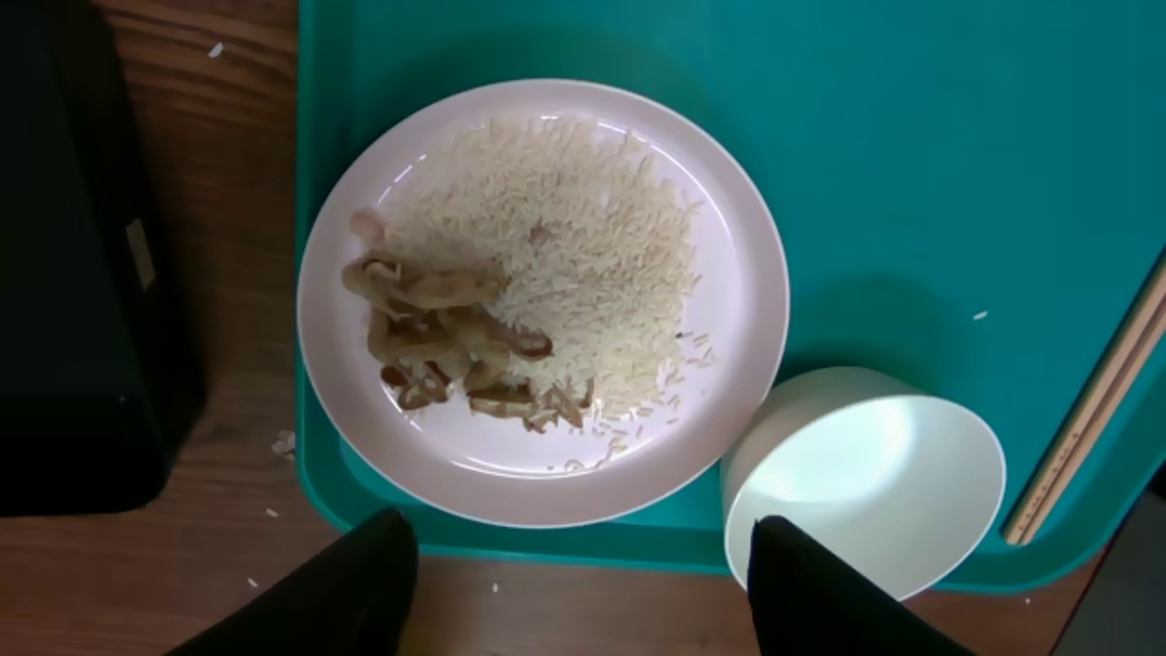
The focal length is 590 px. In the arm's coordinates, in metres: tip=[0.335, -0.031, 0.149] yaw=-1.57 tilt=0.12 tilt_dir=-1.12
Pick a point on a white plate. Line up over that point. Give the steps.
White plate: at (747, 312)
Where the gripper would land: (545, 278)
Error right in the picture ≈ 0.082 m
Error up in the picture ≈ -0.019 m
Picture right, in the arm's axes = (cos(yaw), sin(yaw)) = (cos(-1.57), sin(-1.57)) = (0.001, -1.000)
Picture up, in the arm's axes = (-sin(yaw), cos(yaw)) = (1.000, 0.001)
Move = error right × picture right + error up × picture up = 0.082 × (0.001, -1.000) + (-0.019) × (1.000, 0.001) = (-0.019, -0.082) m
Target = tip + move = (0.335, -0.031) + (-0.019, -0.082) = (0.316, -0.113) m
Length of the move = √((-0.019)² + (-0.082)²) = 0.084 m
Already lined up (within 0.02 m)? 0.084 ≥ 0.02, so no
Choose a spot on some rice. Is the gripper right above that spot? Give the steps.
Rice: at (545, 246)
Where the gripper would land: (545, 278)
Error right in the picture ≈ 0.000 m
Error up in the picture ≈ 0.011 m
Picture right, in the arm's axes = (cos(yaw), sin(yaw)) = (cos(-1.57), sin(-1.57)) = (0.001, -1.000)
Picture up, in the arm's axes = (-sin(yaw), cos(yaw)) = (1.000, 0.001)
Move = error right × picture right + error up × picture up = 0.000 × (0.001, -1.000) + 0.011 × (1.000, 0.001) = (0.011, 0.000) m
Target = tip + move = (0.335, -0.031) + (0.011, 0.000) = (0.346, -0.031) m
Length of the move = √(0.011² + 0.000²) = 0.011 m
Lined up (within 0.02 m)? 0.011 < 0.02, so yes
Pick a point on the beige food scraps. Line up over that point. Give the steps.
Beige food scraps: at (447, 338)
Where the gripper would land: (545, 278)
Error right in the picture ≈ -0.037 m
Error up in the picture ≈ -0.021 m
Picture right, in the arm's axes = (cos(yaw), sin(yaw)) = (cos(-1.57), sin(-1.57)) = (0.001, -1.000)
Picture up, in the arm's axes = (-sin(yaw), cos(yaw)) = (1.000, 0.001)
Move = error right × picture right + error up × picture up = -0.037 × (0.001, -1.000) + (-0.021) × (1.000, 0.001) = (-0.021, 0.037) m
Target = tip + move = (0.335, -0.031) + (-0.021, 0.037) = (0.314, 0.006) m
Length of the move = √((-0.021)² + 0.037²) = 0.043 m
Already lined up (within 0.02 m)? 0.043 ≥ 0.02, so no
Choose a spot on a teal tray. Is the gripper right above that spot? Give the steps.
Teal tray: at (875, 148)
Where the gripper would land: (545, 278)
Error right in the picture ≈ 0.129 m
Error up in the picture ≈ 0.044 m
Picture right, in the arm's axes = (cos(yaw), sin(yaw)) = (cos(-1.57), sin(-1.57)) = (0.001, -1.000)
Picture up, in the arm's axes = (-sin(yaw), cos(yaw)) = (1.000, 0.001)
Move = error right × picture right + error up × picture up = 0.129 × (0.001, -1.000) + 0.044 × (1.000, 0.001) = (0.044, -0.129) m
Target = tip + move = (0.335, -0.031) + (0.044, -0.129) = (0.379, -0.160) m
Length of the move = √(0.044² + (-0.129)²) = 0.136 m
Lined up (within 0.02 m)? 0.136 ≥ 0.02, so no
